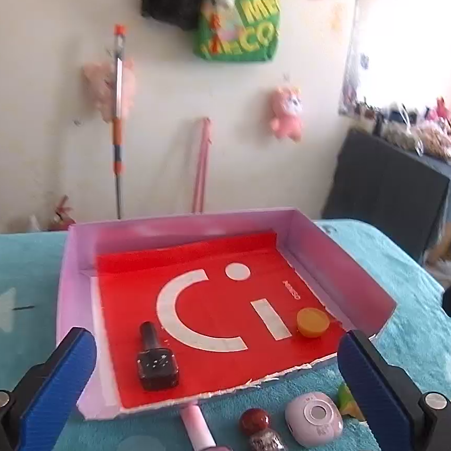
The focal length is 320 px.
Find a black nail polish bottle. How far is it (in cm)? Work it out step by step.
Pixel: (156, 363)
Edges: (137, 357), (174, 354)
Size in the image = sqrt((174 - 137)^2 + (357 - 354)^2) = 37 px
True size ≈ 3.2 cm
Distance from the camera = focal length * true size / size in the image = 320 * 3.2 / 37 = 27.7 cm
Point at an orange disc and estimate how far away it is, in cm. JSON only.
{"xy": [312, 323], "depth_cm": 32.6}
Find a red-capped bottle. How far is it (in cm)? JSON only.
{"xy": [262, 437], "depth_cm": 20.8}
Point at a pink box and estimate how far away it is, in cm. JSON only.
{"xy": [343, 265], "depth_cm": 36.7}
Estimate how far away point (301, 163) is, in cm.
153.5
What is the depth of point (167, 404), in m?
0.210
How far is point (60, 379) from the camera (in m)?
0.082
